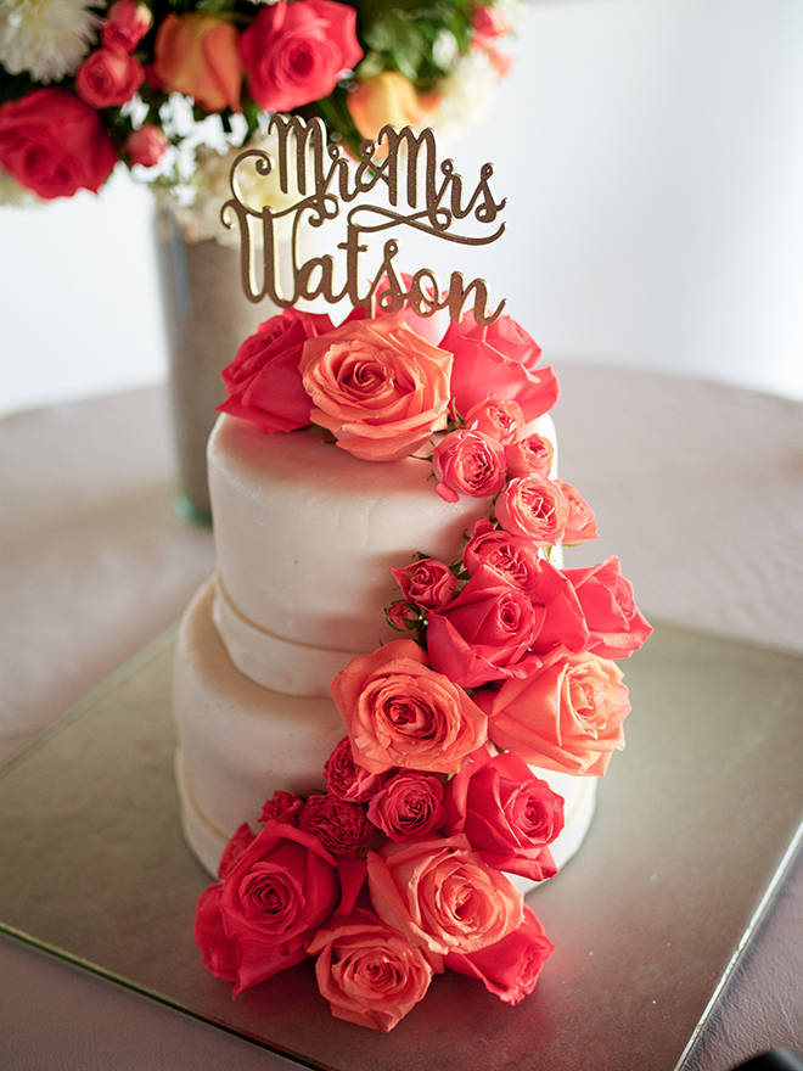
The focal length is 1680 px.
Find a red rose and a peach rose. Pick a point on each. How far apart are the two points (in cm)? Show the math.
Red rose: at (267, 906), depth ≈ 72.7 cm
Peach rose: at (405, 712), depth ≈ 69.4 cm
Offset across the image ≈ 10.6 cm
Depth offset = 72.7 - 69.4 = 3.3 cm
Total distance = √(offset across the image² + depth offset²) = √(10.6² + 3.3²) = 11.1 cm
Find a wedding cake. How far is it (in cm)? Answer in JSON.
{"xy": [393, 643], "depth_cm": 71.1}
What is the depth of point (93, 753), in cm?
90.0
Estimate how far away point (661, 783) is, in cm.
87.7
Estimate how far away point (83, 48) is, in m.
0.892
